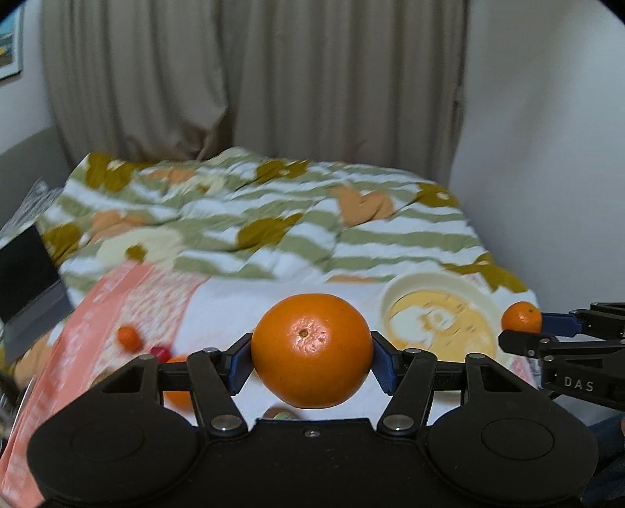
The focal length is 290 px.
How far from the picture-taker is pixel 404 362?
4.27 inches

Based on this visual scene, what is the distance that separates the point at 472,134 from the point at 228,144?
3.825ft

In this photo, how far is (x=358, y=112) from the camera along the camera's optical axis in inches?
49.27

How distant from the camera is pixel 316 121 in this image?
129.3 cm

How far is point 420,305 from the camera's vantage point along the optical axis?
40.0cm

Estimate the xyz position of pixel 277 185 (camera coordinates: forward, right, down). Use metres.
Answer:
(1.083, -0.138, -0.336)

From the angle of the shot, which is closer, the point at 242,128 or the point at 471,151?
the point at 471,151

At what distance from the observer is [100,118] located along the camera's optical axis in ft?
3.472

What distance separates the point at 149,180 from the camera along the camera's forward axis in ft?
3.109

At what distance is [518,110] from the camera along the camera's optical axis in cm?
71.9

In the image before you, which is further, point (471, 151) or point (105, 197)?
point (471, 151)

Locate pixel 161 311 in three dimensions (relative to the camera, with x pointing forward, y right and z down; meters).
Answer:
(0.378, -0.219, 0.056)

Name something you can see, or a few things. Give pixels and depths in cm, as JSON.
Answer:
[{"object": "mandarin", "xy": [522, 317], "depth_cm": 18.4}, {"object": "plate", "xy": [406, 285], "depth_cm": 40.9}]

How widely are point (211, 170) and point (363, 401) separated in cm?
112.0

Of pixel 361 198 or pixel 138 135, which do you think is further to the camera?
pixel 138 135

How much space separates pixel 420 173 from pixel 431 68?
59.4cm

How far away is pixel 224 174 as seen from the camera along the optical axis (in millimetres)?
1079

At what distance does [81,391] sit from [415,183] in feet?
4.133
